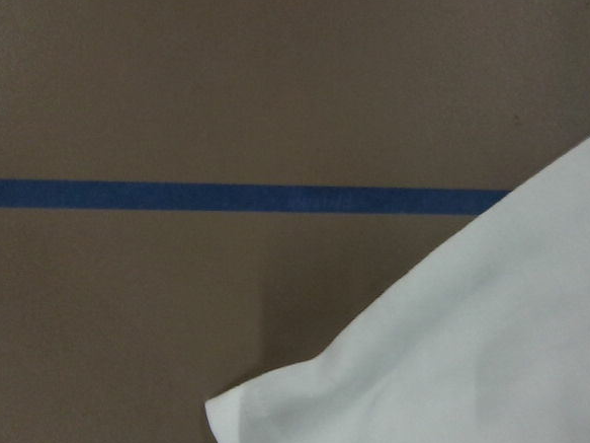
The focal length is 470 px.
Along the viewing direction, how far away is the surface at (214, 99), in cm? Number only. 17.4
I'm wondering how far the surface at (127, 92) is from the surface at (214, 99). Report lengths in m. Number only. 0.031
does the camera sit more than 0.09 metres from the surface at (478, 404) yes
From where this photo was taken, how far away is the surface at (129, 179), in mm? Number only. 170
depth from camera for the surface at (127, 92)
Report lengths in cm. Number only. 17.2
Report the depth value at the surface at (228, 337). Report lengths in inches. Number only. 6.7
